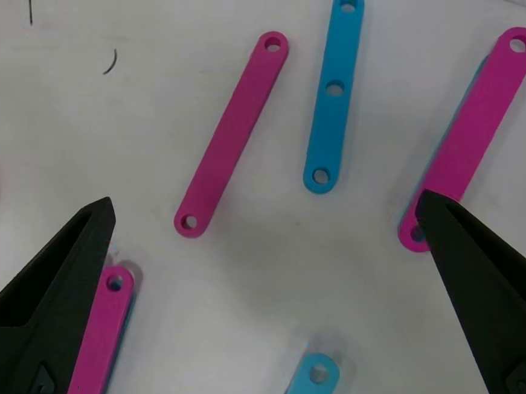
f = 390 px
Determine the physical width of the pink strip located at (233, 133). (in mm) Approximately 20 mm.
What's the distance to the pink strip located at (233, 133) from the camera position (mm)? Approximately 220 mm.
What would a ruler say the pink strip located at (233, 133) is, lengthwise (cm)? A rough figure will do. Approximately 13 cm.
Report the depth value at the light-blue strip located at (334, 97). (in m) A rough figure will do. Approximately 0.22 m.
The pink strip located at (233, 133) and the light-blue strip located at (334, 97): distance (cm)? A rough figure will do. Approximately 6 cm.
